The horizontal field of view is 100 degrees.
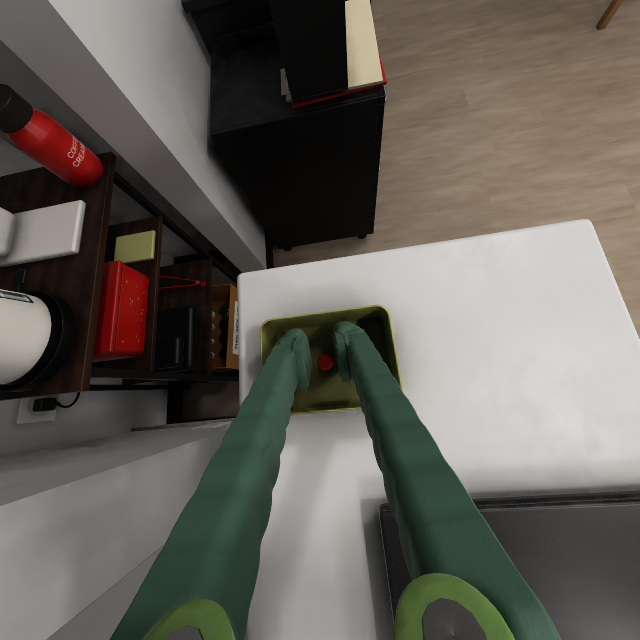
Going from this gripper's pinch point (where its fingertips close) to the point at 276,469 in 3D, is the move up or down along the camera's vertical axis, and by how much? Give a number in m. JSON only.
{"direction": "down", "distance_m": 0.038}

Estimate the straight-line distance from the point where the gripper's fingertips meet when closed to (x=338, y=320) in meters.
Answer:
0.034

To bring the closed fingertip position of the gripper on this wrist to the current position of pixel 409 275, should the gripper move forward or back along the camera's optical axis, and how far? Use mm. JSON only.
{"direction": "forward", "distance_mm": 29}

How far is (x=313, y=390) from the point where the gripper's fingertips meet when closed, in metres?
0.043

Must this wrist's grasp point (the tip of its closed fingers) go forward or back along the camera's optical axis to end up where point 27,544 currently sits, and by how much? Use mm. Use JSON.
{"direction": "forward", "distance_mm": 38}

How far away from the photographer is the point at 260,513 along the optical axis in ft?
0.295

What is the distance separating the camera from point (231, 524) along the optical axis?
0.234 feet

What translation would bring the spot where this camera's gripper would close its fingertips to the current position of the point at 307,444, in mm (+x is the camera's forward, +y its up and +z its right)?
(5, -85, -13)

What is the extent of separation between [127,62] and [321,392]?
0.713 metres

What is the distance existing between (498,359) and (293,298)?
0.641 feet

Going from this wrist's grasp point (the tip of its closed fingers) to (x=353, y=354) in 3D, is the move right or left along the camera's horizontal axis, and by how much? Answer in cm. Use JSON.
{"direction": "right", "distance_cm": 2.0}

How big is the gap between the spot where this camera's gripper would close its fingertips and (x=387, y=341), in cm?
5.9

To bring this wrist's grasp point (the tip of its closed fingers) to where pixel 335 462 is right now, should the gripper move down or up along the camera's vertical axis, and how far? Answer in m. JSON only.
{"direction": "down", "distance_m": 0.098}

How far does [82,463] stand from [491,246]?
2.140 feet

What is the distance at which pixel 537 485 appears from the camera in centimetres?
20.6

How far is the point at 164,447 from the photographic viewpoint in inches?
20.11

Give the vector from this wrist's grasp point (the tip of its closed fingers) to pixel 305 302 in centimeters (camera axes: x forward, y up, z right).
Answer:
(3.8, 4.4, -1.7)

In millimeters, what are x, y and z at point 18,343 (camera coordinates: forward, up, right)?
(411, -36, -466)

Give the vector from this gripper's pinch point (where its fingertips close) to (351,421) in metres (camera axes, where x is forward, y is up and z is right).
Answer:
(0.005, -0.065, 0.026)

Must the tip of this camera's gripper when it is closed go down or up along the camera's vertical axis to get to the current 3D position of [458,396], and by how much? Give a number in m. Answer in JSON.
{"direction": "down", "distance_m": 0.040}
